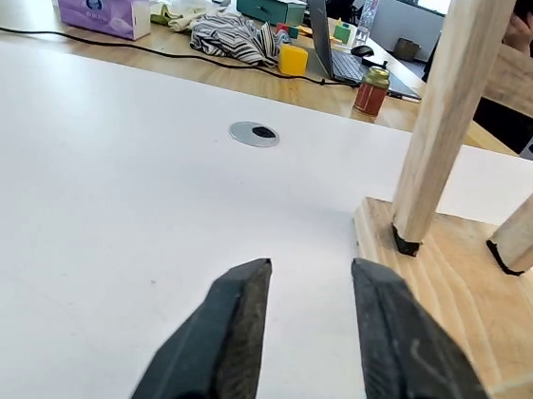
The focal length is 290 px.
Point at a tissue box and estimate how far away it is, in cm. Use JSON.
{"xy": [104, 10], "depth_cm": 50.7}
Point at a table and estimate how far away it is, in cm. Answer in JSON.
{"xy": [310, 266], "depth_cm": 21.3}
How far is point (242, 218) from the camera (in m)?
0.233
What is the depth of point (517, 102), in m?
0.161
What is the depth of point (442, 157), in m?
0.169
